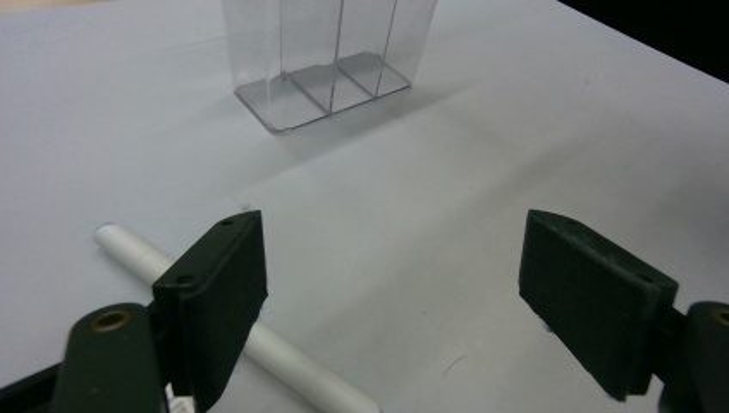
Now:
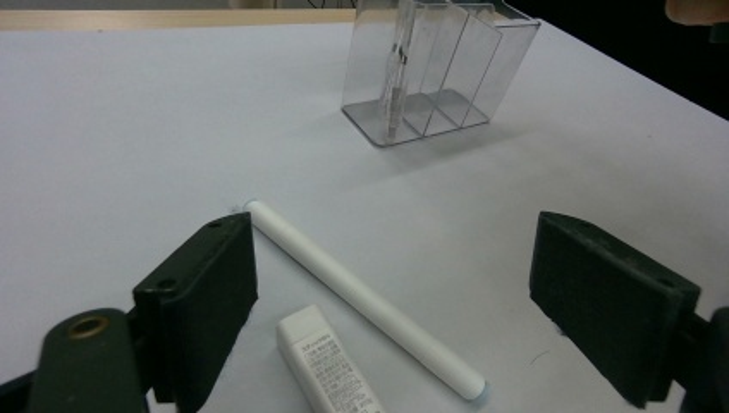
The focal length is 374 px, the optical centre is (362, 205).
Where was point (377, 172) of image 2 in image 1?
[273, 165]
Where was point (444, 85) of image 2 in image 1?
[339, 52]
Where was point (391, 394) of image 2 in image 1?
out of view
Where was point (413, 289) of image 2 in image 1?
[307, 306]
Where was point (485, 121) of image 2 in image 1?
[406, 85]
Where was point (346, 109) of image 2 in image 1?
[239, 91]
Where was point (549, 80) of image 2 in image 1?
[482, 29]
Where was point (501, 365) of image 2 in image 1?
[407, 384]
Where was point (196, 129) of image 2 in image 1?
[47, 139]
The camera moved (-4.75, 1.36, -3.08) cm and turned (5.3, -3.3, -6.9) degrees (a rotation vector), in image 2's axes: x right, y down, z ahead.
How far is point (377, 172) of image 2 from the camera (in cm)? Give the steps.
In image 1: (273, 165)
Lens distortion: small
Without the rotation = (273, 165) rotated by (-5.3, 3.3, 6.9) degrees = (299, 191)
Disparity in x = 299 - 377 = -78 px
Pixels from centre = 299 - 362 = -63 px
Depth = (focal length × move right - pixels from centre × move ahead) / disparity = (374 × (-4.75) - (-63) × (-3.08)) / (-78) = (-1776.5 - 194.04) / (-78) = -1970.54 / (-78) = 25.3 cm
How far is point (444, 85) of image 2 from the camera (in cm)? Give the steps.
In image 1: (339, 52)
Lens distortion: small
Without the rotation = (339, 52) rotated by (-5.3, 3.3, 6.9) degrees = (377, 91)
Disparity in x = 377 - 444 = -67 px
Pixels from centre = 377 - 362 = 15 px
Depth = (focal length × move right - pixels from centre × move ahead) / disparity = (374 × (-4.75) - 15 × (-3.08)) / (-67) = (-1776.5 - (-46.2)) / (-67) = -1730.3 / (-67) = 25.8 cm
